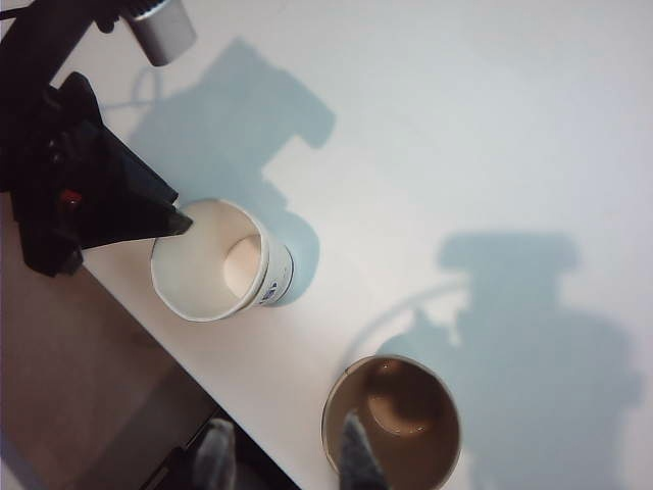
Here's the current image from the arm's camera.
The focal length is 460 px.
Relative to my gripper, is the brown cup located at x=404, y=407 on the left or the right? Right
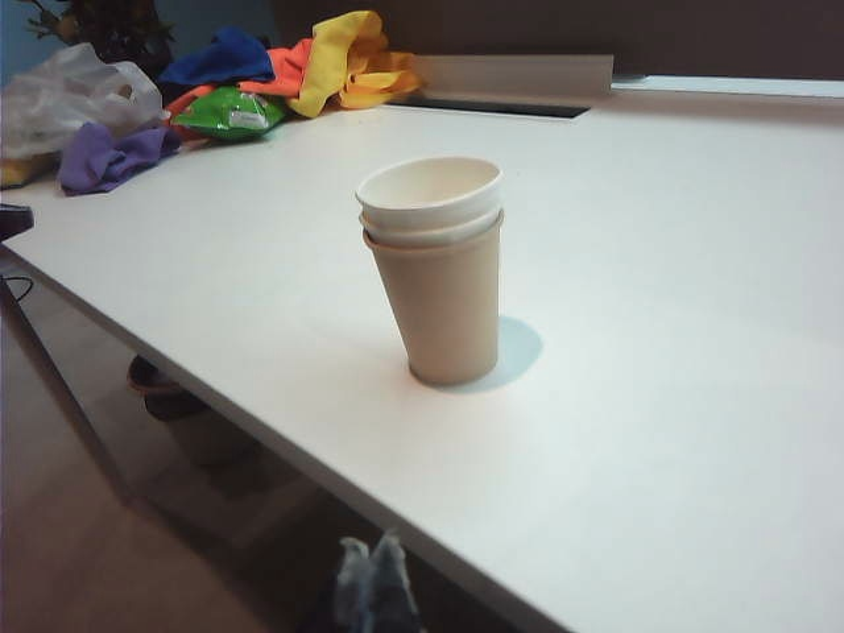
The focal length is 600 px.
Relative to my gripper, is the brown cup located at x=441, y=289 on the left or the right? Right
